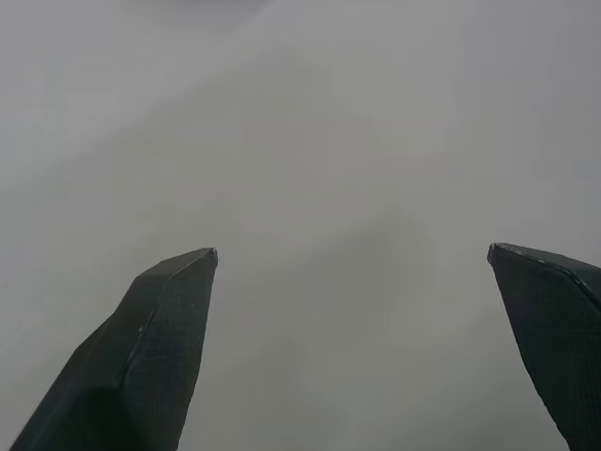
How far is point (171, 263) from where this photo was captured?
85mm

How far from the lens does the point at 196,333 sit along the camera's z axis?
0.273 feet

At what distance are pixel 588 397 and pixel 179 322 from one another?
7.1 cm

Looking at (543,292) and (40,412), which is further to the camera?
(543,292)

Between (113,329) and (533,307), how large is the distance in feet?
0.258

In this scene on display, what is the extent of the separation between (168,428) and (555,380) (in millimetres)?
70

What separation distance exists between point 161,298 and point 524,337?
2.88 inches

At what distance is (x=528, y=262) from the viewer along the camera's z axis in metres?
0.084

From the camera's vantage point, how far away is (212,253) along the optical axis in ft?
0.328

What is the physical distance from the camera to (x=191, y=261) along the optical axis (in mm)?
86

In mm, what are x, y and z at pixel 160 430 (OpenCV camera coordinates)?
(-23, 33, 65)

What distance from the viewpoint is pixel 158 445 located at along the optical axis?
0.064 meters

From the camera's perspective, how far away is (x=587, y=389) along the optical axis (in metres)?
0.065

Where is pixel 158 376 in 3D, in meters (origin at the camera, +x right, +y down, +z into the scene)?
(-0.023, 0.025, 0.065)

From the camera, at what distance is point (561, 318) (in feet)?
0.236

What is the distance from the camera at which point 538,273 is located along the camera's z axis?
0.080m

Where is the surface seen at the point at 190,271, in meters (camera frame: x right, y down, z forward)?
(-0.022, 0.009, 0.083)
